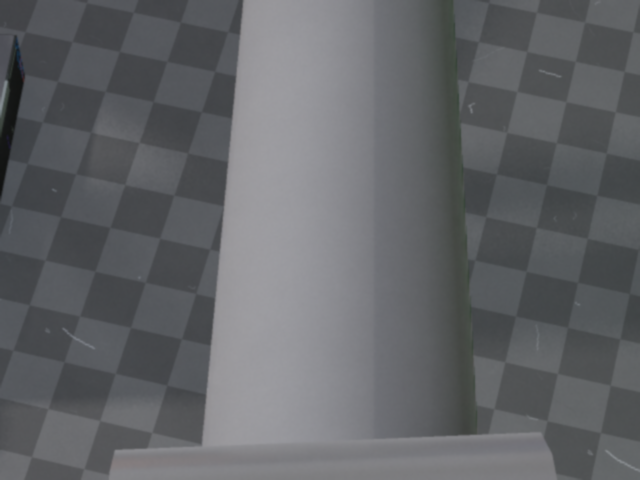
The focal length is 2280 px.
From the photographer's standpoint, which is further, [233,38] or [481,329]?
[233,38]

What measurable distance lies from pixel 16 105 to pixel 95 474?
0.155 m

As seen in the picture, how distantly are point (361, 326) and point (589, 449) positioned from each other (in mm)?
401

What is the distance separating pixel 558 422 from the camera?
809mm

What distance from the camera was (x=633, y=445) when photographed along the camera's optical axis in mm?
805

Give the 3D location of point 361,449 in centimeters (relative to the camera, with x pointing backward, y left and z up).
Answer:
(-38.3, -0.7, -3.5)

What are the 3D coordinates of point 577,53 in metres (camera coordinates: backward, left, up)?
(-0.888, -0.100, 0.073)

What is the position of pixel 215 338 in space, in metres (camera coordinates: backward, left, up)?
(-0.445, 0.020, -0.019)

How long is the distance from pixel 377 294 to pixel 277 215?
3.6 cm

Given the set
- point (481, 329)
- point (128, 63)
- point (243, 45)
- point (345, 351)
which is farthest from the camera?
point (128, 63)

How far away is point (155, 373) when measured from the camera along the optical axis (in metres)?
0.819

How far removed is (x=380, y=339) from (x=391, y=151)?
64mm

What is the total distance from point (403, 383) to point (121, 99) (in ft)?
1.592

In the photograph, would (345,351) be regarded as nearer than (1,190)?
Yes

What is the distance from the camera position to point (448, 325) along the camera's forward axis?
17.07 inches

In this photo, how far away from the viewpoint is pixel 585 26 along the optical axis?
89.5cm

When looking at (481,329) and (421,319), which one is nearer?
(421,319)

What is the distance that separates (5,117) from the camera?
0.849m

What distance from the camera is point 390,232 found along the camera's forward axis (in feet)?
1.456

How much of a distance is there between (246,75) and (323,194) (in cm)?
6.9

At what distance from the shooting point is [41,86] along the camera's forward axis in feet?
2.889

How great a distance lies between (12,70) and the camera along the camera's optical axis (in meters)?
0.855

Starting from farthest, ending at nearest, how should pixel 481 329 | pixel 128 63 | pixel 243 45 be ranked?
pixel 128 63
pixel 481 329
pixel 243 45
